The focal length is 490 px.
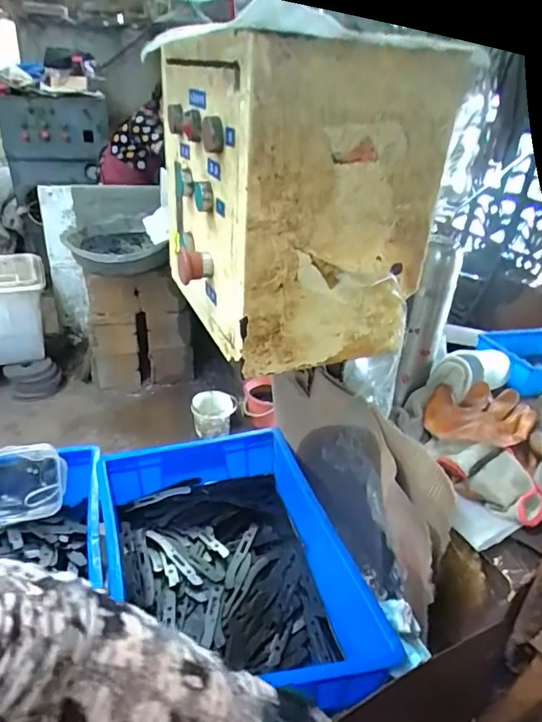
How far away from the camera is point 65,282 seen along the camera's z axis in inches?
100.17

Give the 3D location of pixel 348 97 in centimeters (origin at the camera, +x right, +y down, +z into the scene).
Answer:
(6.4, -21.7, 40.5)

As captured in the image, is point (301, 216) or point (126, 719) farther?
point (301, 216)

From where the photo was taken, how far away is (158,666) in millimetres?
267

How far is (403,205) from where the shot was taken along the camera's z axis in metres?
0.47

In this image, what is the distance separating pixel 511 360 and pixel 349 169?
0.52m

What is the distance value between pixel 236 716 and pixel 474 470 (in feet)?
1.21

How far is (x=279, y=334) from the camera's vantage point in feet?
1.60

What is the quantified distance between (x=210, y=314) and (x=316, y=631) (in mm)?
471

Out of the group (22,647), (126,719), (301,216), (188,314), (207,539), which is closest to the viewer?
(22,647)

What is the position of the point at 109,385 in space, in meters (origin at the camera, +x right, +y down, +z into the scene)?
(-0.761, 0.114, 2.320)

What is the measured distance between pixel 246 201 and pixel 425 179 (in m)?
0.18

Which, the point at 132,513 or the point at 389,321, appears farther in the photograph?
the point at 132,513

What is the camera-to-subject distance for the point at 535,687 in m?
0.42

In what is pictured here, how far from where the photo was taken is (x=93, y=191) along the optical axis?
2.47 m

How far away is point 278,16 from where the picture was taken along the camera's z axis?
330mm

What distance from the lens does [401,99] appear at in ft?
1.39

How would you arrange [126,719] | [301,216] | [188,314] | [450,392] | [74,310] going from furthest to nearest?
[74,310] → [188,314] → [450,392] → [301,216] → [126,719]

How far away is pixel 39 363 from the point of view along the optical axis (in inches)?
87.33

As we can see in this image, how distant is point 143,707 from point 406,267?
0.43m

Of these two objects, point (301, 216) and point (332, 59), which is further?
point (301, 216)

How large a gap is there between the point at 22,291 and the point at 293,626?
190.5 cm

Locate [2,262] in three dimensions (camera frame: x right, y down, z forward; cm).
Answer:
(-125.8, -46.1, 230.1)
